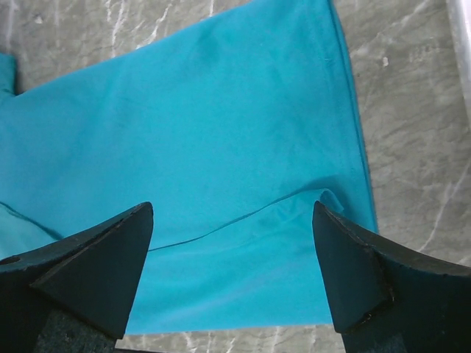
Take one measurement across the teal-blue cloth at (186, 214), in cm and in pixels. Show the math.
Actual size ≈ 31.7 cm
Edges: (176, 34), (193, 329)
Apparent size = √((193 - 176)² + (329 - 34)²) = 295 px
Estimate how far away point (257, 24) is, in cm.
25.0
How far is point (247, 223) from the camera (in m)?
0.28
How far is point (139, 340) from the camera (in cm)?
36.3
